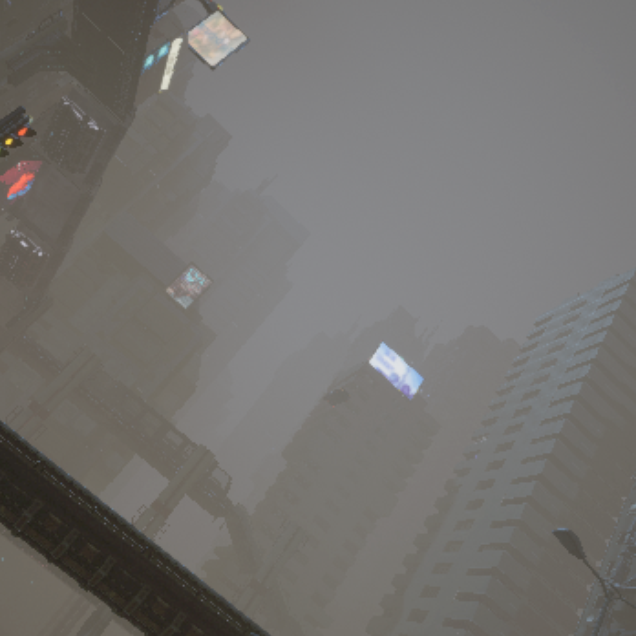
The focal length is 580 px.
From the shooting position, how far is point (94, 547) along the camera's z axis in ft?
51.7

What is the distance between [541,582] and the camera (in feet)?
195

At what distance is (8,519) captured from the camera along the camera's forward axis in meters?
15.5

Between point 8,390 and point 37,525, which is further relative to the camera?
point 8,390

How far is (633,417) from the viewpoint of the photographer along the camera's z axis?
72591 millimetres

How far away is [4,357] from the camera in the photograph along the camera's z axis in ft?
244

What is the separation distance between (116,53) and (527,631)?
62.0m

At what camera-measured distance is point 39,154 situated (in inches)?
1983

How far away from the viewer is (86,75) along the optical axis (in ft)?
148

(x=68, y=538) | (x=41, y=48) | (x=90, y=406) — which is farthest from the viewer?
(x=90, y=406)

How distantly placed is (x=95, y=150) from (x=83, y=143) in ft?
5.35

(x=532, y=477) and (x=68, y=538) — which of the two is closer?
(x=68, y=538)

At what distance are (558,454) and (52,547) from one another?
60465 mm

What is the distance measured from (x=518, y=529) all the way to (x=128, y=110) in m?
52.6

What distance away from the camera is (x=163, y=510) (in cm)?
5937

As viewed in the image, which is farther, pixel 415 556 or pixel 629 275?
pixel 629 275

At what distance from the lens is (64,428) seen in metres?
69.4

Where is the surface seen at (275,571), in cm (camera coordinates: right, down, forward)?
(-493, 2871, 6211)

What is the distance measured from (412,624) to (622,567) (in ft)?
83.4

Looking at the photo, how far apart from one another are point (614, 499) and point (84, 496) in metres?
65.6

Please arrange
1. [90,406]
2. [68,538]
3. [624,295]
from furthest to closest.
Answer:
[624,295] → [90,406] → [68,538]

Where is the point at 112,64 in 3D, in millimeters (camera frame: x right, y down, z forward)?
(-14714, -17369, 43370)

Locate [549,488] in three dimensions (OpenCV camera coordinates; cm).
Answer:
(2497, 1906, 6390)
